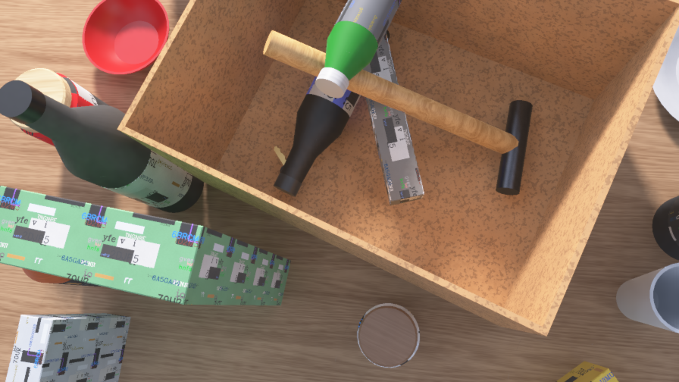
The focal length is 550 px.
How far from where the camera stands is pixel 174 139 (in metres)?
0.582

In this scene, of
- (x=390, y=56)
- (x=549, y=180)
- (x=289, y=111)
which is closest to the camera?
(x=390, y=56)

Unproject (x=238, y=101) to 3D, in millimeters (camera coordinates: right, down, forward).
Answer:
(-125, -111, 683)

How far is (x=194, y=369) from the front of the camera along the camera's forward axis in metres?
0.660

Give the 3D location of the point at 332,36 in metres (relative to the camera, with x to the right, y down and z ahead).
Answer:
(-0.007, -0.148, 0.528)

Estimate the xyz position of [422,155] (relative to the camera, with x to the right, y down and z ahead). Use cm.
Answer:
(10.2, -4.3, 67.7)

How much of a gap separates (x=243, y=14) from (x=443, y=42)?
259 millimetres

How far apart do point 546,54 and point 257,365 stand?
19.31 inches

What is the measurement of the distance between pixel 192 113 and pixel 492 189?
35.7 centimetres

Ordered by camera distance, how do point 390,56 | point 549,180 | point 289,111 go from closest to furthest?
1. point 390,56
2. point 549,180
3. point 289,111

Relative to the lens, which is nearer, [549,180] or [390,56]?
[390,56]

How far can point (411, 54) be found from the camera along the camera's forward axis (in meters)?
0.706

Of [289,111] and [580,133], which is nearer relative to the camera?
[580,133]

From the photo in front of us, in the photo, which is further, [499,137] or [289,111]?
[289,111]

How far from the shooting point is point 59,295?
70.1 centimetres

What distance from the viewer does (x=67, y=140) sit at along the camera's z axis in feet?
1.561

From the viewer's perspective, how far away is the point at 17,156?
748mm

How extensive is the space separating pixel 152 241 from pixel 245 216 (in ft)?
1.001

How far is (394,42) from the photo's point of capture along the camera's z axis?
2.336ft

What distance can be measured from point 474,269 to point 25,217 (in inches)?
18.12

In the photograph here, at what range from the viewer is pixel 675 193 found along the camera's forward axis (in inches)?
24.97

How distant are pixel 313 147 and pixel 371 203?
0.100 m

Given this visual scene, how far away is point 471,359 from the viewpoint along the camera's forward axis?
0.625 m
